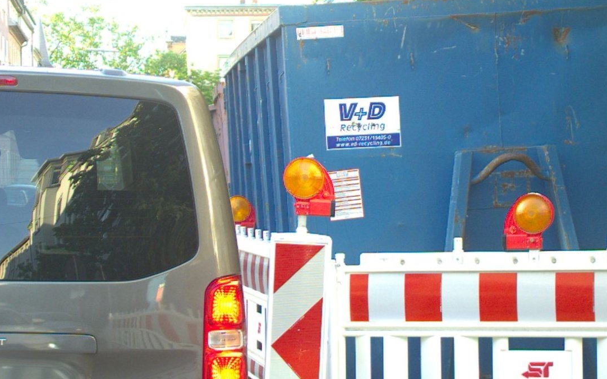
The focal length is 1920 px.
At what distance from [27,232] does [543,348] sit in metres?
6.13

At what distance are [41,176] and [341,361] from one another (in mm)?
3737

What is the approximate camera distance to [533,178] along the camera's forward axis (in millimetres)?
11413

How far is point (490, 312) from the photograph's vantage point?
32.4ft

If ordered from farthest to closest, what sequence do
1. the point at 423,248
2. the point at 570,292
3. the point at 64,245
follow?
the point at 423,248, the point at 570,292, the point at 64,245

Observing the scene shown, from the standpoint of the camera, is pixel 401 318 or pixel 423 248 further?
pixel 423 248

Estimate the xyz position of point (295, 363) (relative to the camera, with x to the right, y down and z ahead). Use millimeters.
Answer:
(-36, 841, 9365)

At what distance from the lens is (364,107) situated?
11366 millimetres

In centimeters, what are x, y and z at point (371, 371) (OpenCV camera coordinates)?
(40, 106, 1131)

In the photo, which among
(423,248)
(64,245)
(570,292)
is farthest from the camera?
(423,248)

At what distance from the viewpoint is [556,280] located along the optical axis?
9818 millimetres

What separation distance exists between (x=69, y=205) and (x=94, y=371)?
51 cm

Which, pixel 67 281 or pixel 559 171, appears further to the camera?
pixel 559 171

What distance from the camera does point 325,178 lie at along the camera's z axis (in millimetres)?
11241

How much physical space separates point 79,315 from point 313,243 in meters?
5.57

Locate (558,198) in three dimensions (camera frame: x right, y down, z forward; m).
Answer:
(1.51, 0.05, 11.45)

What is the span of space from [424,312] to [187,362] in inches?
166

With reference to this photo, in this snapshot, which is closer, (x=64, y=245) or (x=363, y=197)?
(x=64, y=245)

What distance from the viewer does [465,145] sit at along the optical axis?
37.3 feet

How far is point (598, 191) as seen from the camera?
11467mm

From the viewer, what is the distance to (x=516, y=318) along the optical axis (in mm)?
9862

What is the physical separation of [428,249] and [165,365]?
5569mm

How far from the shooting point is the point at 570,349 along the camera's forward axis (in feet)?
37.8
